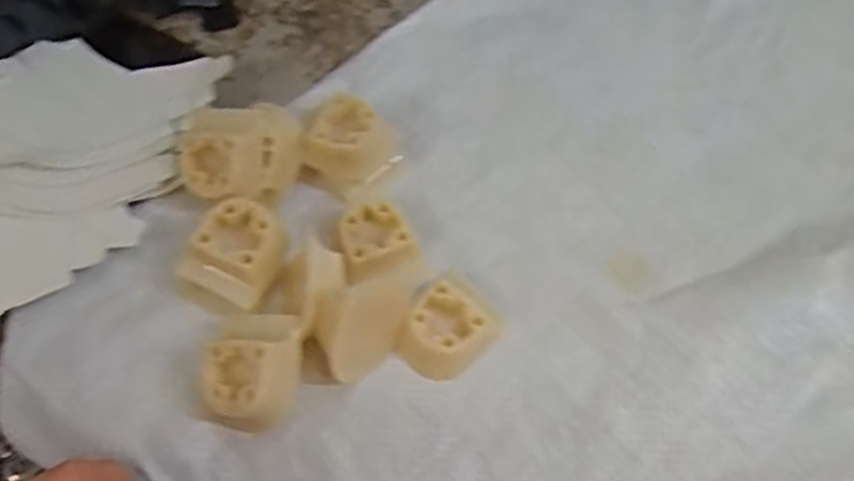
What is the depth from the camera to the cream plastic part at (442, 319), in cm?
30.4
